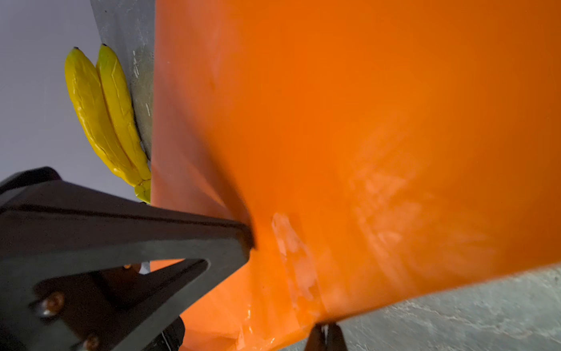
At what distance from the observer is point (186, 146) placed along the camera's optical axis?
0.455 ft

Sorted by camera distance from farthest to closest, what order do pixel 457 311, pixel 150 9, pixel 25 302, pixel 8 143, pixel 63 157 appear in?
pixel 63 157
pixel 8 143
pixel 150 9
pixel 457 311
pixel 25 302

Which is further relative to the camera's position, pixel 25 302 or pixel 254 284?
pixel 254 284

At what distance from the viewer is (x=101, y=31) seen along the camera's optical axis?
49.7 centimetres

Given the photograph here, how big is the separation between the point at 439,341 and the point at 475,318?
0.030 m

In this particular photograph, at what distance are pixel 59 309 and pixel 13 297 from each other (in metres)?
0.013

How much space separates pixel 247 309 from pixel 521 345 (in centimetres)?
13.2

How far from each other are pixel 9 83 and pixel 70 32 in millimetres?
114

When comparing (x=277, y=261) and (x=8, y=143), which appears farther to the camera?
(x=8, y=143)

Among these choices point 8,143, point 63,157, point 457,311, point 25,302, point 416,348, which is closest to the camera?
point 25,302

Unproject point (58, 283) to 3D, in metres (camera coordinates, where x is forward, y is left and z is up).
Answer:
(0.105, 0.074, -0.035)

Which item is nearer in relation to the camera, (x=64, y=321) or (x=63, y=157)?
(x=64, y=321)

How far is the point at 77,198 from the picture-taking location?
0.115 metres

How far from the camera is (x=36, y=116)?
0.521m

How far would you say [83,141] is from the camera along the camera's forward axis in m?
0.563

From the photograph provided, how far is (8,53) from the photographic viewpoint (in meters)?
0.486

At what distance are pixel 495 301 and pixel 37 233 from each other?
0.179m

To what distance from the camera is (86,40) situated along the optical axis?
1.694 feet

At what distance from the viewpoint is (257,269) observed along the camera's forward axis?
4.87 inches

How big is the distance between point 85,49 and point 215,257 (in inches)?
21.70

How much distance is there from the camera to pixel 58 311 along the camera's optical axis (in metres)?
0.103

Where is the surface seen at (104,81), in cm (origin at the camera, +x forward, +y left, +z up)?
(42.8, 23.9, 12.2)

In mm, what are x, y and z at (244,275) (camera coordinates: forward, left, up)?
(135, 16, -46)
